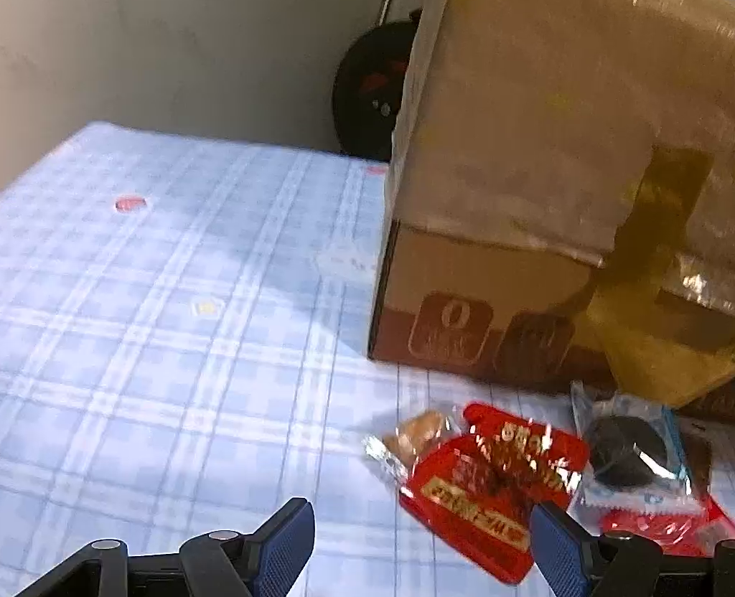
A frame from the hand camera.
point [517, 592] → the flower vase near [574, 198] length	Flower vase not found
the blue checked tablecloth near [108, 343] depth	26.2 cm
point [265, 184] range from camera	43.0 cm
the red flat packet near [489, 485] depth from viewpoint	20.5 cm
point [581, 364] distance from point [461, 405]	7.0 cm
direct distance the cookie packet near [629, 458]–point [367, 102]	111.2 cm
taped cardboard box (x, y)	[632, 199]
